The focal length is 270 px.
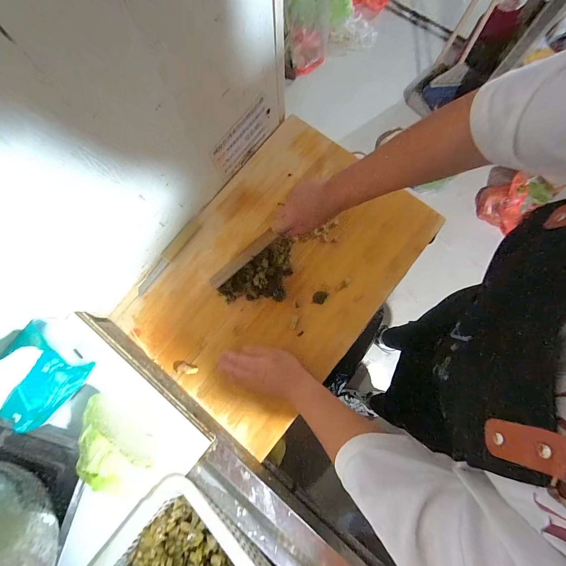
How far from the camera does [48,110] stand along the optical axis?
0.241 m

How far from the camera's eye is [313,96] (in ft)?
5.652

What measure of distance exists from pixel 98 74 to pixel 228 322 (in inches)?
14.95

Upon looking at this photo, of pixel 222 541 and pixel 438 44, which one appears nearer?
pixel 222 541

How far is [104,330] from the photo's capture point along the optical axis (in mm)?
458

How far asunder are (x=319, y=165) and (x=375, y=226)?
17.6 centimetres

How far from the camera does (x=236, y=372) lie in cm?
45.2

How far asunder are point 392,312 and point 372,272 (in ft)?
2.459

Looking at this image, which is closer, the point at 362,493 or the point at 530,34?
the point at 362,493

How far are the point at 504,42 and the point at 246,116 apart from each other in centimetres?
141.7

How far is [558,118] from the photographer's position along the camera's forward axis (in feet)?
0.741

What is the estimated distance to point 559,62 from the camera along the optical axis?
0.227m

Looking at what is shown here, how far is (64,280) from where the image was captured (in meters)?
0.452

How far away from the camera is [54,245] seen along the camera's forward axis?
43.2cm

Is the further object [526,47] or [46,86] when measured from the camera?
[526,47]

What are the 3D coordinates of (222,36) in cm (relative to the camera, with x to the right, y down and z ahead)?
(-8.4, -34.0, 37.4)

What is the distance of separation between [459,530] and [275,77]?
62.2 cm

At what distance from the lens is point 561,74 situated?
221 mm

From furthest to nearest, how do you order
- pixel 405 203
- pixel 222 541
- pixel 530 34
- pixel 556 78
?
pixel 530 34
pixel 405 203
pixel 222 541
pixel 556 78

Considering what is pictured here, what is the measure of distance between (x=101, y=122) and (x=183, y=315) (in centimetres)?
32.6

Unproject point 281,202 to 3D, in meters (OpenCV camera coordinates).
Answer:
(-0.003, -0.161, 0.543)

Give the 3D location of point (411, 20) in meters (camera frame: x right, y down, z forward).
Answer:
(0.691, -1.409, 1.458)

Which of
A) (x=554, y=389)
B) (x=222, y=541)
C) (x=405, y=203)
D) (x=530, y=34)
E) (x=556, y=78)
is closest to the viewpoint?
(x=554, y=389)
